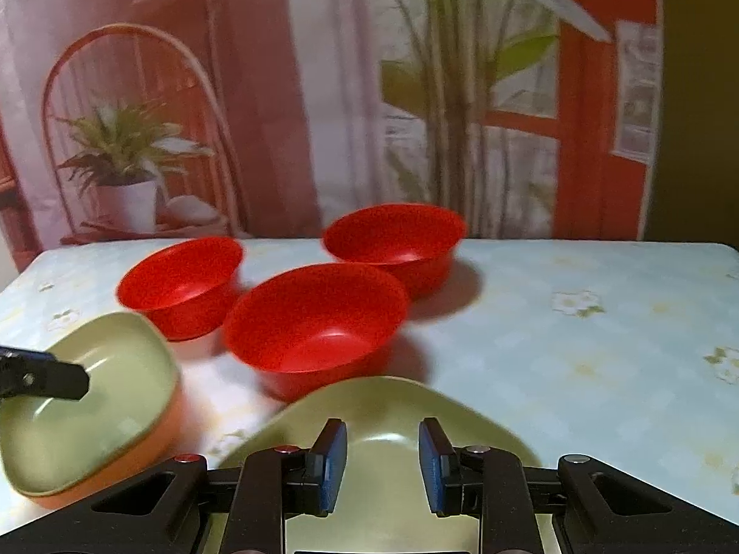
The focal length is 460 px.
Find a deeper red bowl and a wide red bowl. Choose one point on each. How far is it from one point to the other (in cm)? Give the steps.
Deeper red bowl: at (192, 304), depth ≈ 32.1 cm
Wide red bowl: at (317, 326), depth ≈ 33.4 cm
Offset in the image plane ≈ 9.7 cm
Depth offset = 33.4 − 32.1 = 1.3 cm
Straight-line distance = √(offset in the image plane² + depth offset²) = √(9.7² + 1.3²) = 9.8 cm
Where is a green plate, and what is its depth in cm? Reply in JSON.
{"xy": [381, 512], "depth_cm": 21.3}
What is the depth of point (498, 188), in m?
0.481
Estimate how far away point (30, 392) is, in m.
0.165
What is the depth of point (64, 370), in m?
0.190
